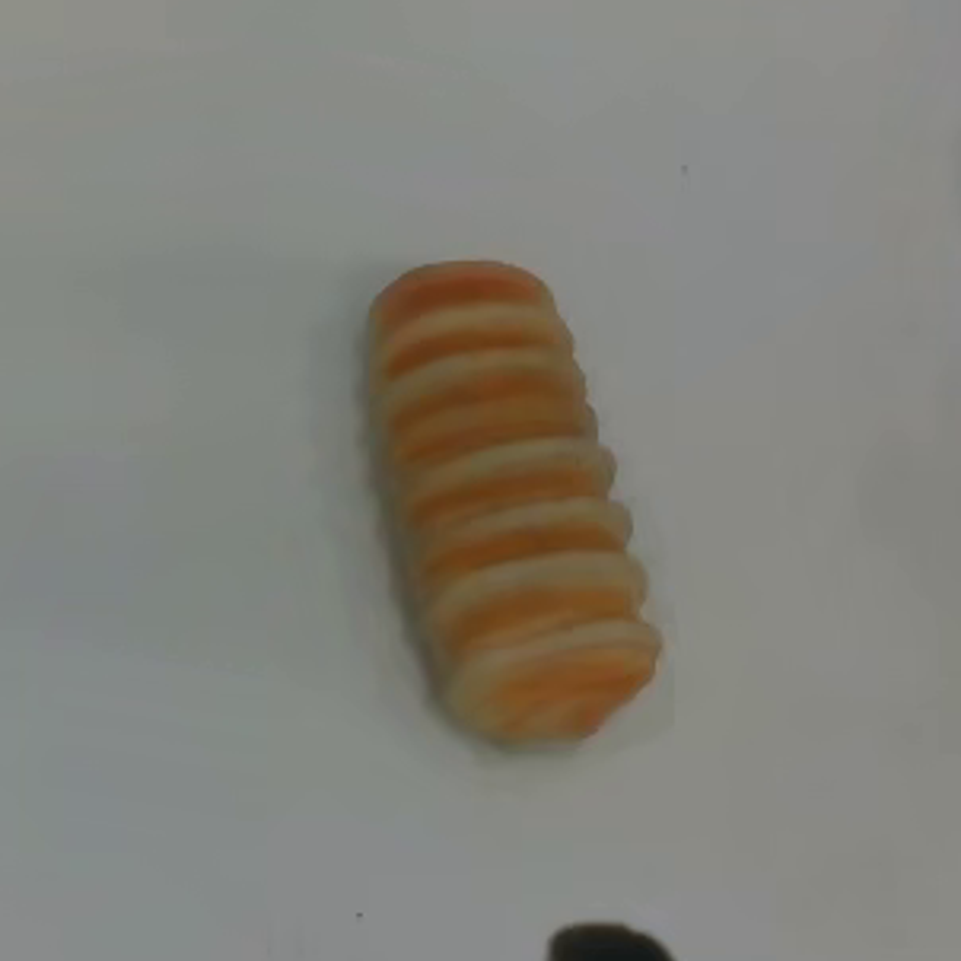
A grasp on the bread requires a jaw opening of about 6 cm.
